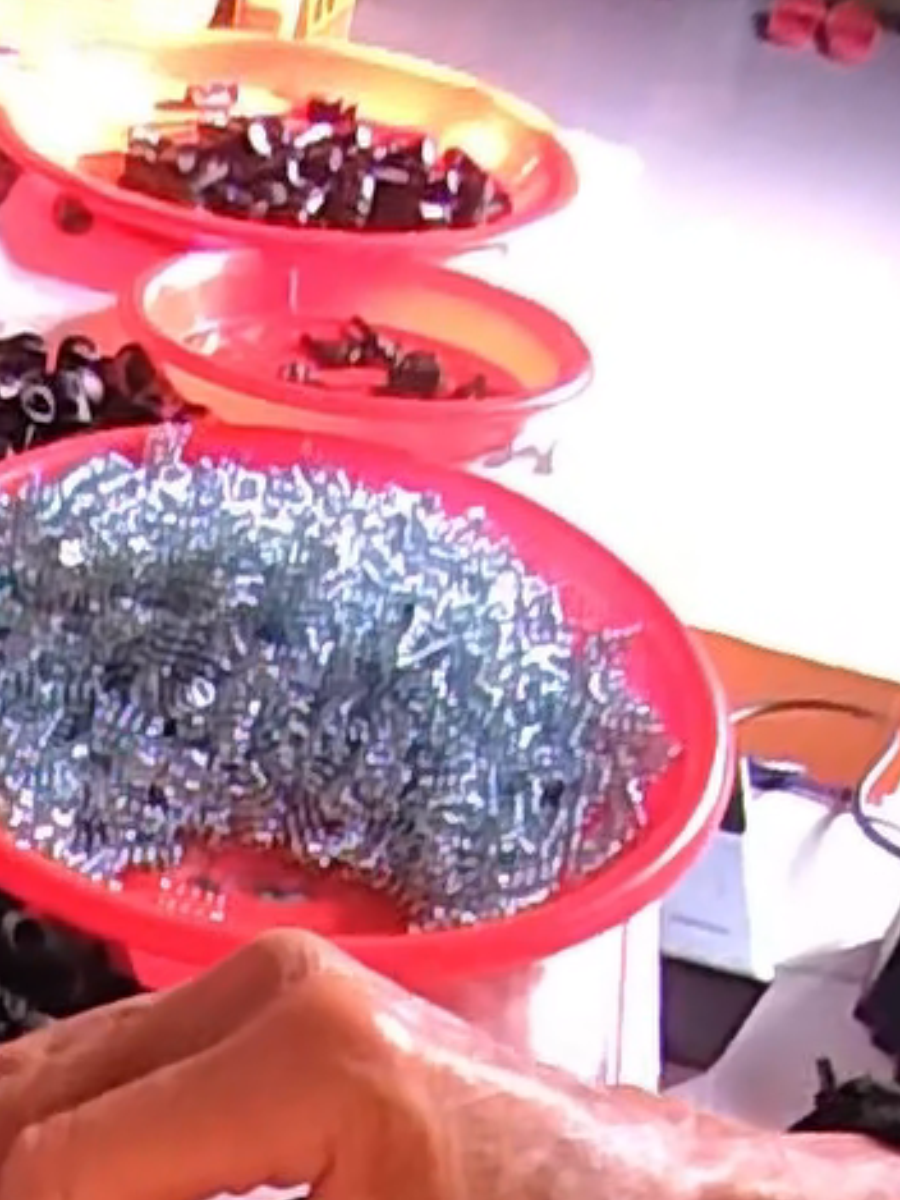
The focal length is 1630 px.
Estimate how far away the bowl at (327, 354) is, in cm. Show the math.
Opposite edges: (121, 301), (580, 389)
Physical span ~ 17.0 cm
Apparent span = sqrt((580 - 121)**2 + (389 - 301)**2) = 467 px
Depth = focal length * physical span / apparent span = 1630 * 17.0 / 467 = 59.3 cm
